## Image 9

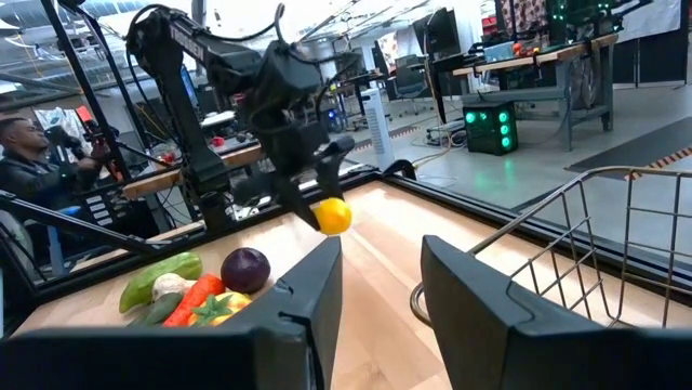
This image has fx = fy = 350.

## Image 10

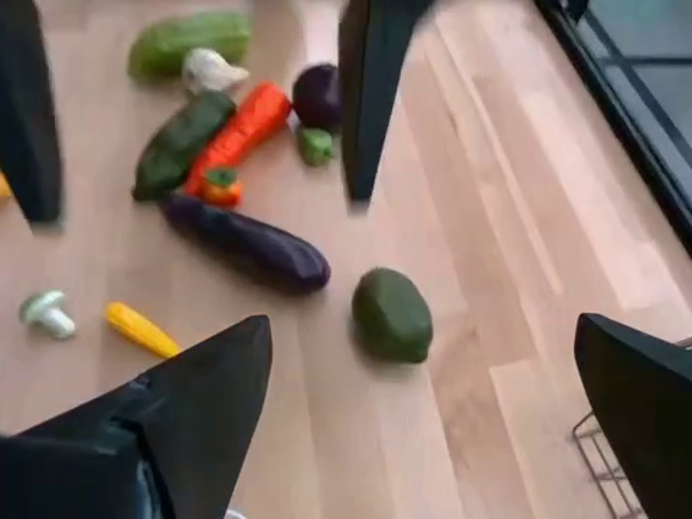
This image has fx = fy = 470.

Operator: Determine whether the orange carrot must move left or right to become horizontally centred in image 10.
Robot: right
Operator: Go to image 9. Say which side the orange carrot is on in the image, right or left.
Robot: left
